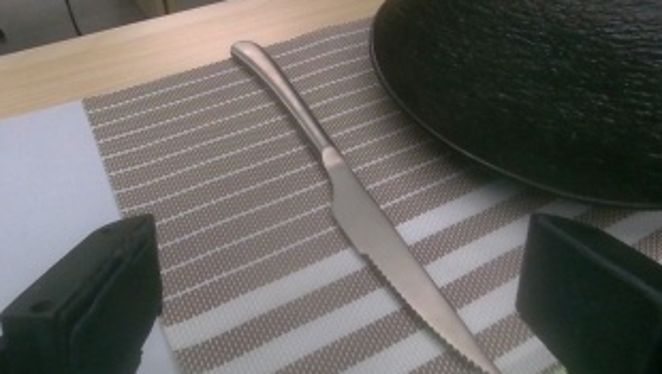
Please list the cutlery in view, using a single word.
Knife
Are the camera and the surface at (x=426, y=24) separated by more than 60cm? (Y/N)
N
How far is the plate located at (x=579, y=71) away from the knife located at (x=366, y=214)? A rough figure will do. Answer in a sentence.
The segment joining the plate located at (x=579, y=71) and the knife located at (x=366, y=214) has a length of 16cm.
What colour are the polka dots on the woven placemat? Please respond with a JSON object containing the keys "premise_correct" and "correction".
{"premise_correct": false, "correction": "The placemat has brown and white stripes, not polka dots."}
Please tell me the depth of the plate located at (x=579, y=71) as seen from the camera. A rough figure will do. Answer in a sentence.
The estimated depth of the plate located at (x=579, y=71) from the camera is 28cm.
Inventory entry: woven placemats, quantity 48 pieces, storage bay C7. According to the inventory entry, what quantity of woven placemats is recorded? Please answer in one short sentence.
The recorded quantity is 48 pieces.
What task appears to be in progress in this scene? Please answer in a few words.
Positioning a gripper over a knife
What depth does the camera see the striped mat located at (x=248, y=231) at? A rough figure will do. Answer in a sentence.
From where the picture was taken, the striped mat located at (x=248, y=231) is about 20cm away.
